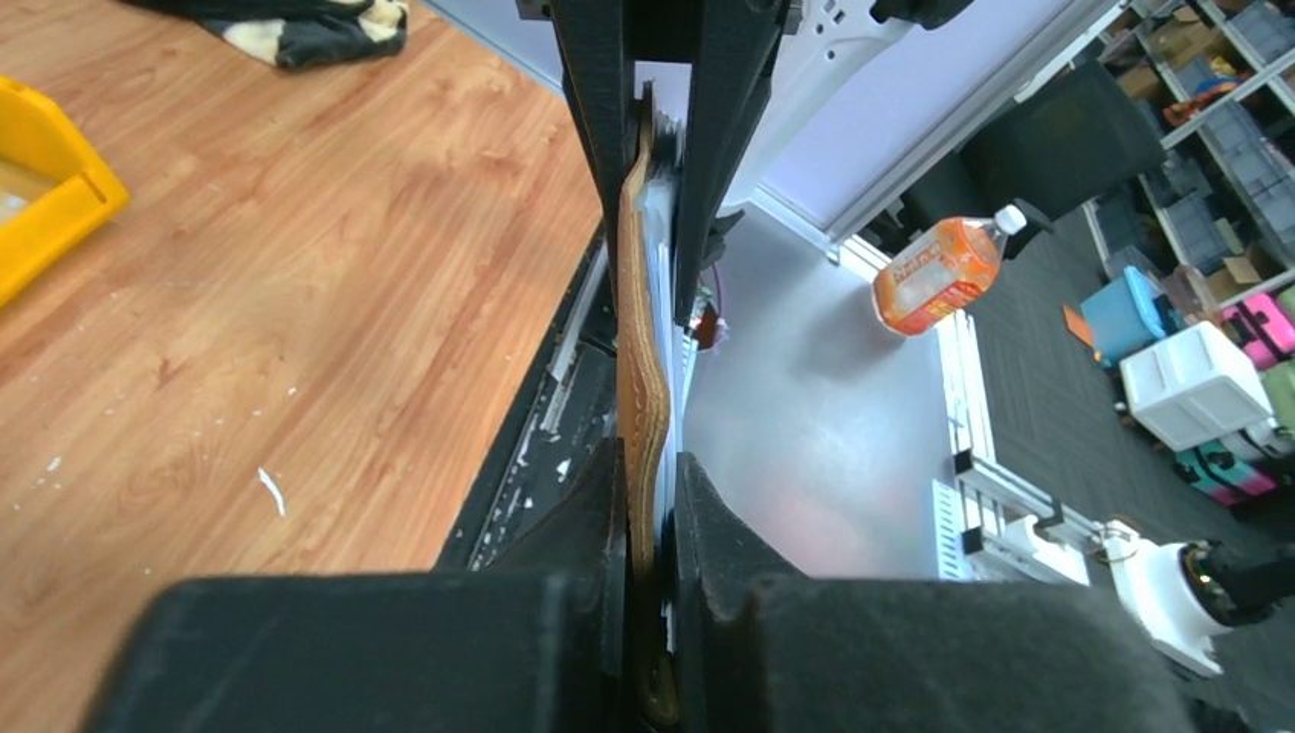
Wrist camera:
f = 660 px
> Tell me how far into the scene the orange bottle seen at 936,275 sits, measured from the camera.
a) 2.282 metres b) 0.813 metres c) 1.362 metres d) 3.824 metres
b
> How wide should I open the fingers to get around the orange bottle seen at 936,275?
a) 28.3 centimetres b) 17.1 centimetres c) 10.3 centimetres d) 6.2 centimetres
c
